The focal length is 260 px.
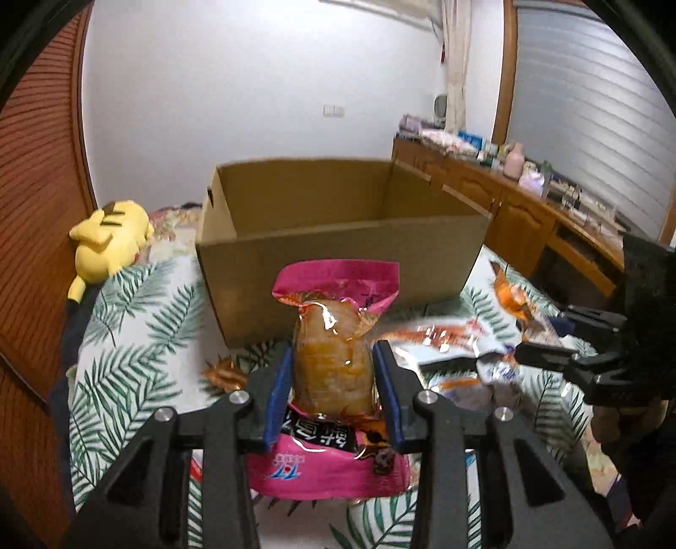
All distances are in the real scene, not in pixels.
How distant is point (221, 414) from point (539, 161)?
82.35 inches

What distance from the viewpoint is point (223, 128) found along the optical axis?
58.77 inches

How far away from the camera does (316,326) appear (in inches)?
4.27

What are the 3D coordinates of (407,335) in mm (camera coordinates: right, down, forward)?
(73, 56, 257)

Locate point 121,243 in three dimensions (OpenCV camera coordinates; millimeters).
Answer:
(-711, -121, 637)

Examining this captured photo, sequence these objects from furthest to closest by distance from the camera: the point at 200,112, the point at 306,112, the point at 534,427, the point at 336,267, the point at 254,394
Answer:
1. the point at 306,112
2. the point at 200,112
3. the point at 534,427
4. the point at 336,267
5. the point at 254,394

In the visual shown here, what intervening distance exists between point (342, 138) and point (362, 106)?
1.094 feet

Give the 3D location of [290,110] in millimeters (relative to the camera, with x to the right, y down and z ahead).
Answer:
(-336, -1261, 1603)

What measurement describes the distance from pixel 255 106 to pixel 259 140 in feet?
0.898

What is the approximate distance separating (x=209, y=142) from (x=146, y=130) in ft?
1.694

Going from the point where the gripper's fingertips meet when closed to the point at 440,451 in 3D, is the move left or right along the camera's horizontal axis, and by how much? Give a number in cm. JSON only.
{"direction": "right", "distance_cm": 2.8}

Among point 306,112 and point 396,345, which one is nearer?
point 396,345

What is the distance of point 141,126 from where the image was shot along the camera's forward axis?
118.7 cm

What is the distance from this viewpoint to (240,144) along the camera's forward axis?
64.11 inches

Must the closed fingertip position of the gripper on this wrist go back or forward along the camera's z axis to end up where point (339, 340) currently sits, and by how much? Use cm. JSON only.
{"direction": "back", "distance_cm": 2.6}

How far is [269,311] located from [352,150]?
211.4cm

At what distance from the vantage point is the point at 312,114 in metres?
1.686

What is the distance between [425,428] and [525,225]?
1523 millimetres

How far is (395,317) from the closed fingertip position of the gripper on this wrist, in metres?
0.183

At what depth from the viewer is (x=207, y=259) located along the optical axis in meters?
0.172

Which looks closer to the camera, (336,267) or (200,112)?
(336,267)

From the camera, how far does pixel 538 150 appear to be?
1.244 metres

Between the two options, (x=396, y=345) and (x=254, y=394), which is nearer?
(x=254, y=394)

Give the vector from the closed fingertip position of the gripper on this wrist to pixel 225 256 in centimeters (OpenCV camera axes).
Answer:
(-8.0, -5.2, 4.6)

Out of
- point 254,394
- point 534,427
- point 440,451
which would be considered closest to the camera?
point 440,451

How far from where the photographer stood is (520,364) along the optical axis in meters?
0.147

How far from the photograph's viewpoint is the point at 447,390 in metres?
0.218
